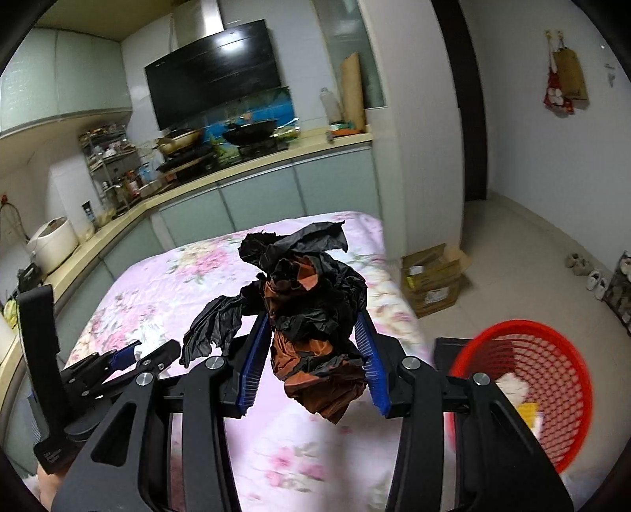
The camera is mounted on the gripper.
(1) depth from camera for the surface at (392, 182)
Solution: 3.1 ft
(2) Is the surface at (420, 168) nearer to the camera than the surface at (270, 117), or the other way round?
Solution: the surface at (420, 168)
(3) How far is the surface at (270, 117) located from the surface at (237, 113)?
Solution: 0.7 ft
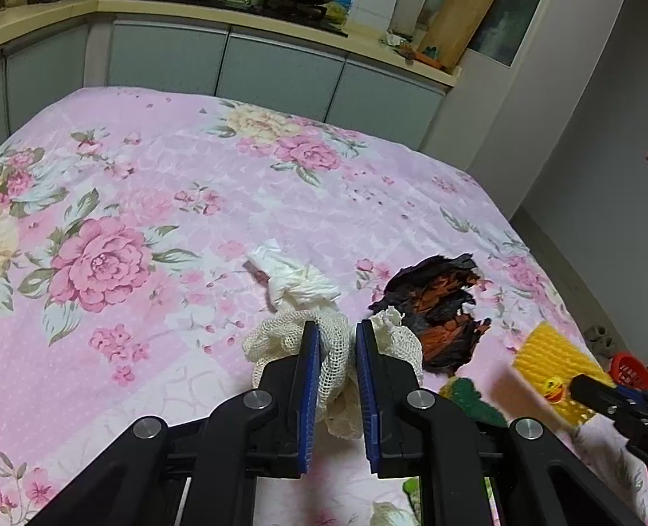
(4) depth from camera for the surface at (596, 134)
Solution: 5.4 ft
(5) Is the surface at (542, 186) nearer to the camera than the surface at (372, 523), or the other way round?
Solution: the surface at (372, 523)
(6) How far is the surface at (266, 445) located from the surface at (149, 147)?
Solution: 1.1 ft
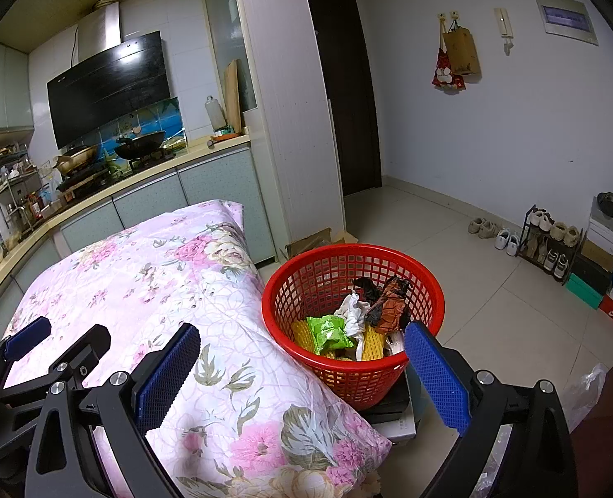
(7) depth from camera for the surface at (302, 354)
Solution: 0.7 ft
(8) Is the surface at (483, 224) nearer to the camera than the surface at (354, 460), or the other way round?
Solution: the surface at (354, 460)
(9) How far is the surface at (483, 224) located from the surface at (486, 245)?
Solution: 0.6 ft
